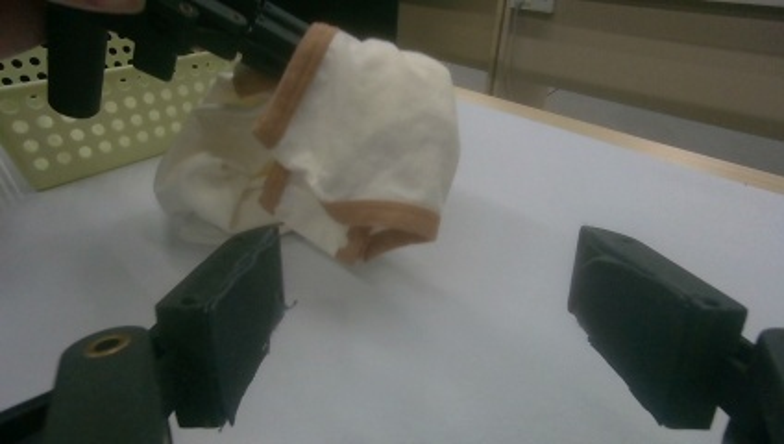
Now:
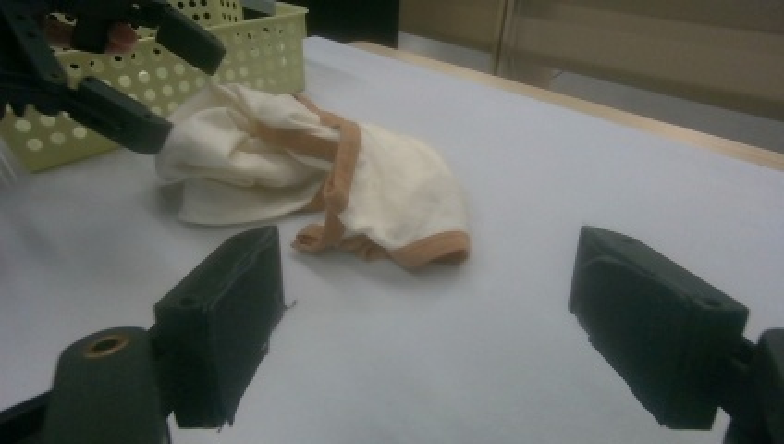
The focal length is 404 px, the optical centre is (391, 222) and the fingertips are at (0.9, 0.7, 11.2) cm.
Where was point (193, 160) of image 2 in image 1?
[190, 175]
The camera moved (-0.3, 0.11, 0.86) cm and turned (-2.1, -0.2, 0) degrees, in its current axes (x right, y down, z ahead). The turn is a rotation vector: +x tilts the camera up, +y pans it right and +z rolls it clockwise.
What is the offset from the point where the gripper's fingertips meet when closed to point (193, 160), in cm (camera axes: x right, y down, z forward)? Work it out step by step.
Same point in image 1: (190, 175)
Lens distortion: small
With the camera's turn undone = (190, 175) rotated by (2.1, 0.2, 0) degrees = (191, 160)
Shift in x = 191 − 193 = -2 px, too small to triangulate
Depth by eye ≈ 24.2 cm
Right of the camera ≈ -12.0 cm
Down from the camera ≈ -3.8 cm
Offset = (right, down, depth) − fingertips = (-12.0, -3.8, 24.2) − (0.9, 0.7, 11.2) = (-12.9, -4.5, 13.0) cm
If I closed now, would that point be between the fingertips? no
